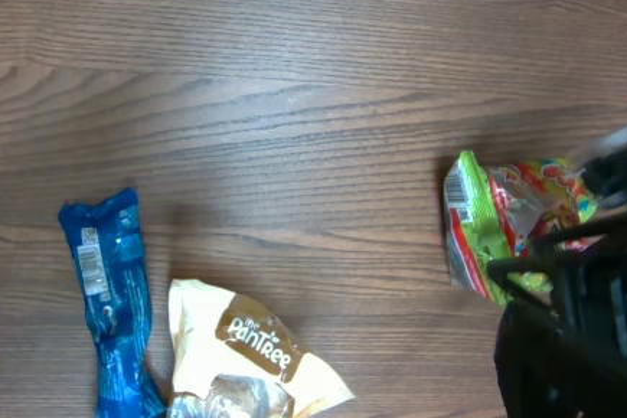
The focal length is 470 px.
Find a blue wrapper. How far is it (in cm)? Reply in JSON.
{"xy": [100, 225], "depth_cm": 34.7}
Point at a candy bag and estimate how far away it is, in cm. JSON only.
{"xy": [519, 201], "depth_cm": 35.9}
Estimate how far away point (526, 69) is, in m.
0.407
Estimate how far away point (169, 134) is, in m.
0.372
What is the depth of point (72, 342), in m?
0.374
